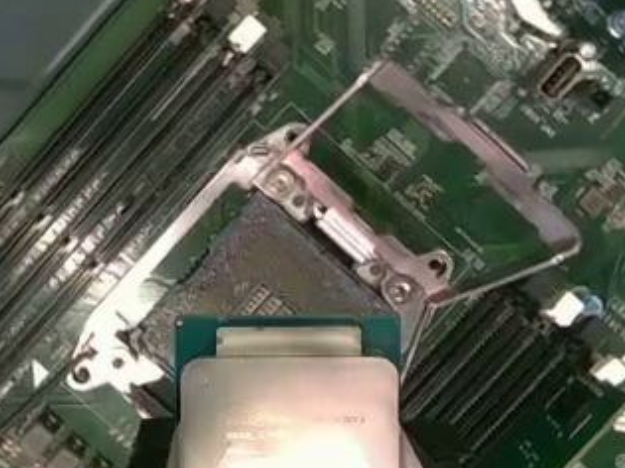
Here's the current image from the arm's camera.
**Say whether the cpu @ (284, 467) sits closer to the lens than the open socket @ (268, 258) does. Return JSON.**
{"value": true}

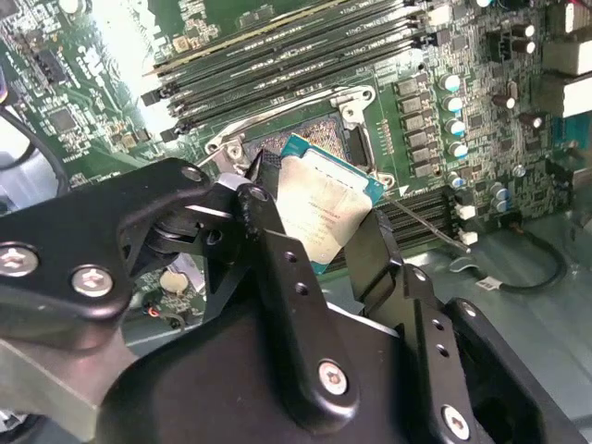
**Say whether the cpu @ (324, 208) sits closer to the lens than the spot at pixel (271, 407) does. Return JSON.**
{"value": false}

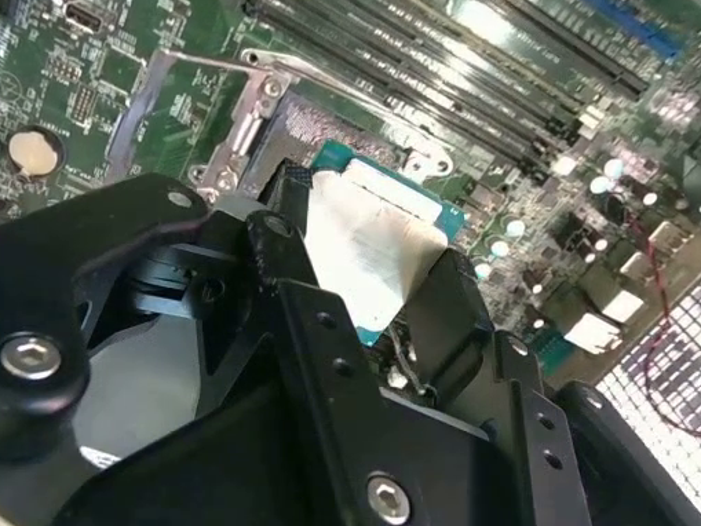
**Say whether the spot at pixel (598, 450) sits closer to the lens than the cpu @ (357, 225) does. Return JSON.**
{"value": true}

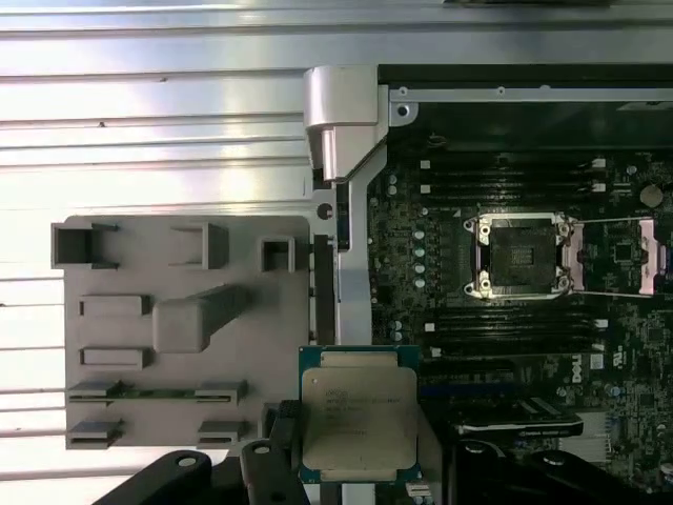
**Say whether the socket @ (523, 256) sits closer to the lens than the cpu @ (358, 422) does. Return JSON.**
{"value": false}

